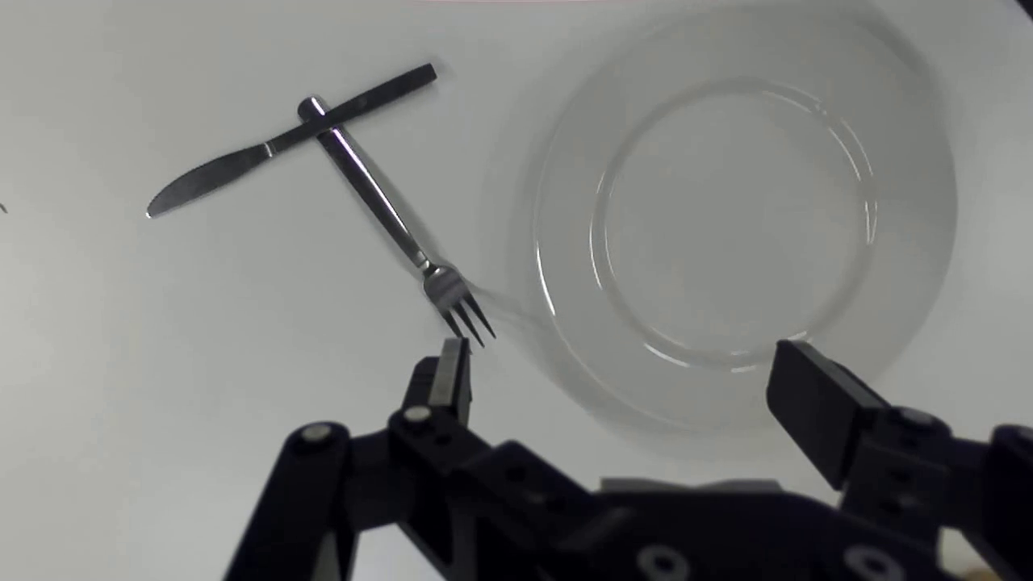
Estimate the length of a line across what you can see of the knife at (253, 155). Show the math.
Actual size ≈ 20.0 cm
Edges: (149, 205), (434, 70)
Size in the image = sqrt((434 - 149)^2 + (205 - 70)^2) = 315 px
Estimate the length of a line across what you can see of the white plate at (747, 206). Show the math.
Actual size ≈ 25.6 cm
Edges: (536, 243), (956, 192)
Size in the image = sqrt((956 - 536)^2 + (243 - 192)^2) = 423 px
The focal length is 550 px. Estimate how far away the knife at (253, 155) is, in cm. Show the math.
Depth = focal length * actual size / size in the image = 550 * 20.0 / 315 = 34.9 cm
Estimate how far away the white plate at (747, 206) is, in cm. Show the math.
Depth = focal length * actual size / size in the image = 550 * 25.6 / 423 = 33.3 cm
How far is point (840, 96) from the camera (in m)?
0.332
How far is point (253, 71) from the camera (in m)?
0.339
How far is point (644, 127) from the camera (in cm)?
33.8
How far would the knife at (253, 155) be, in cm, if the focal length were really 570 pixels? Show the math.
Depth = focal length * actual size / size in the image = 570 * 20.0 / 315 = 36.2 cm
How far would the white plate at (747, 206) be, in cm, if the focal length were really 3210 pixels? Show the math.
Depth = focal length * actual size / size in the image = 3210 * 25.6 / 423 = 194.3 cm
